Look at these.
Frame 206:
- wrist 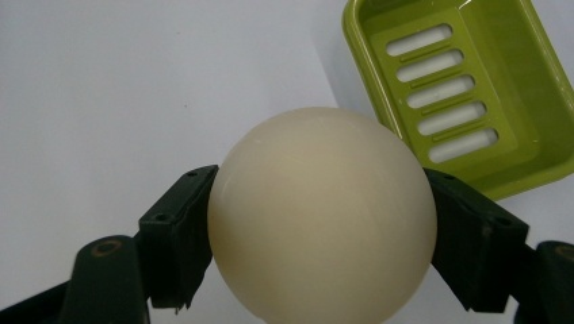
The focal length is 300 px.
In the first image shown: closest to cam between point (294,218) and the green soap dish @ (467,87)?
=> point (294,218)
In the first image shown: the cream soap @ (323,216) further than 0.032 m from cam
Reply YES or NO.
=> YES
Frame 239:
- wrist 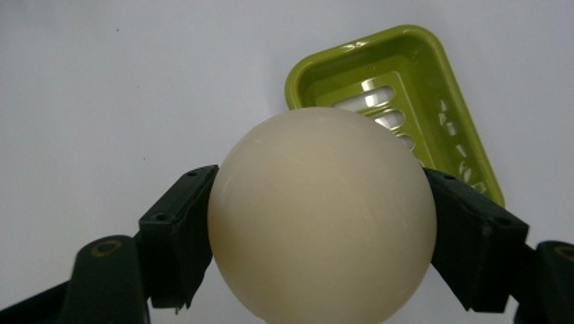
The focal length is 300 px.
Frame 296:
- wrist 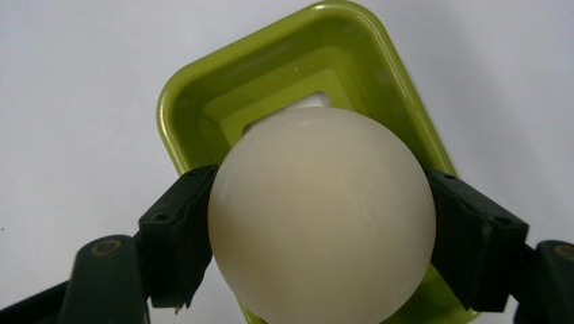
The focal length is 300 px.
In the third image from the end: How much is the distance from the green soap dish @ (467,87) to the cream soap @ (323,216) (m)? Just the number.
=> 0.158
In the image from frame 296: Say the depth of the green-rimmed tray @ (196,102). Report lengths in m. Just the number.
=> 0.120
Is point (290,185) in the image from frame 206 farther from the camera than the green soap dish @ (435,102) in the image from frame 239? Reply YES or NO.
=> NO
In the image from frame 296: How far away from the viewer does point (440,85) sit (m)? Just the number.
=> 0.138
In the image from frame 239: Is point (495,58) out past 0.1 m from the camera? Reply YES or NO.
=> YES
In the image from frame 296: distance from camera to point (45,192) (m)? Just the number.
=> 0.147
